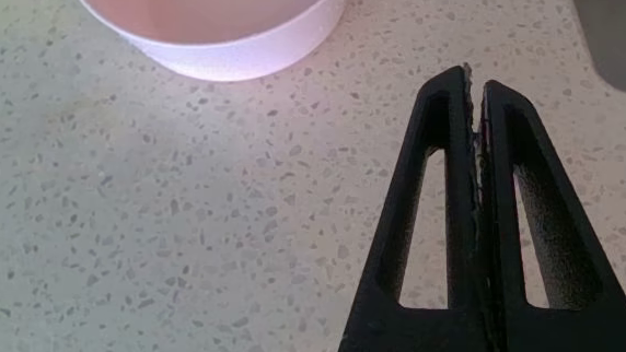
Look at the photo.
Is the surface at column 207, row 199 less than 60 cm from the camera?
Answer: Yes.
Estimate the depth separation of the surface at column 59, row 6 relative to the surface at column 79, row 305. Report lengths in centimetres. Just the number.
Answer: 5.4
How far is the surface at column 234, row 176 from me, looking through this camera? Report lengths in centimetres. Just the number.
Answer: 28.8
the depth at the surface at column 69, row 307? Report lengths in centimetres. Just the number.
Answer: 27.6
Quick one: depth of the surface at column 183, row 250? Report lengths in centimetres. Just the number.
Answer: 27.9
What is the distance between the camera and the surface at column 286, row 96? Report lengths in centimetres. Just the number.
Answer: 29.9
